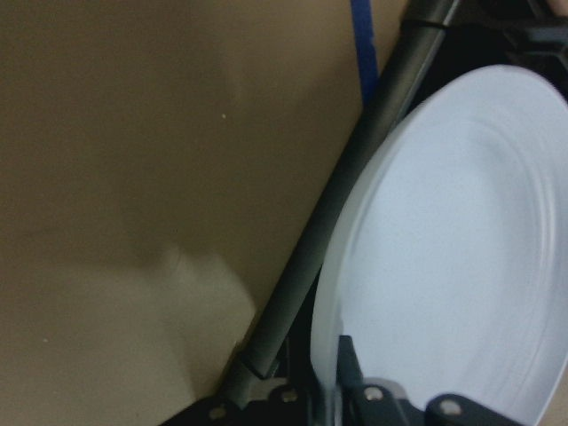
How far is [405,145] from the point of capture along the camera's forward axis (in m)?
0.165

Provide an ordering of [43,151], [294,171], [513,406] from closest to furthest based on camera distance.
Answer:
[43,151]
[294,171]
[513,406]

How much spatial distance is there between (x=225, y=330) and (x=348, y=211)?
0.081 meters

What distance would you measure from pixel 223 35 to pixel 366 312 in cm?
12.7

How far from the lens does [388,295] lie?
0.609 feet

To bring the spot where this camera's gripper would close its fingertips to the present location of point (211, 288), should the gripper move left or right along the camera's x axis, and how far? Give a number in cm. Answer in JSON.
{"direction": "left", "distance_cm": 4.5}

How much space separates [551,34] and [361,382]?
129 millimetres

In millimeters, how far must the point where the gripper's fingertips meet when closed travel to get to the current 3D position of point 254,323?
44

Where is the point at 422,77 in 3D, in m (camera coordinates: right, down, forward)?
(0.057, -0.057, 0.172)

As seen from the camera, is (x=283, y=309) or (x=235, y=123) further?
(x=283, y=309)

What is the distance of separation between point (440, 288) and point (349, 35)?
12.6cm

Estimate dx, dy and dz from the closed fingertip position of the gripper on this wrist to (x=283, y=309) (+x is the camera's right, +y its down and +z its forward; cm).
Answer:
(-1.4, -1.5, 2.4)

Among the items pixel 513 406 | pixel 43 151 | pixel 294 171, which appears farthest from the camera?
pixel 513 406

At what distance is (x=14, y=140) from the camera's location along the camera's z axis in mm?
130

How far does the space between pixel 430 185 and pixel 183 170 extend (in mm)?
106

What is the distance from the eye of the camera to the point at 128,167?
0.148 meters

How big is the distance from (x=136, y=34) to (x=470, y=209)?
16.3 cm

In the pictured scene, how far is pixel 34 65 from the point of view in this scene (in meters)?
0.126

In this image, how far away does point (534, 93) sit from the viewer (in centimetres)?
16.5

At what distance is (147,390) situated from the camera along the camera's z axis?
17.9 cm

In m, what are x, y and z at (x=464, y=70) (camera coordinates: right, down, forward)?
(0.078, -0.063, 0.179)

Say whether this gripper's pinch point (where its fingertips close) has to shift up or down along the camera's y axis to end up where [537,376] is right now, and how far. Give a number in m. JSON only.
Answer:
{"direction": "down", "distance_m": 0.028}

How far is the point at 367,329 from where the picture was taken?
0.599 ft

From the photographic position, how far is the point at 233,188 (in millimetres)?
169

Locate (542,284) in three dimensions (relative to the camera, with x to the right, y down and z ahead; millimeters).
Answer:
(137, 37, 220)

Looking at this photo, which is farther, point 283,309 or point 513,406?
point 513,406

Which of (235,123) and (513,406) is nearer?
(235,123)
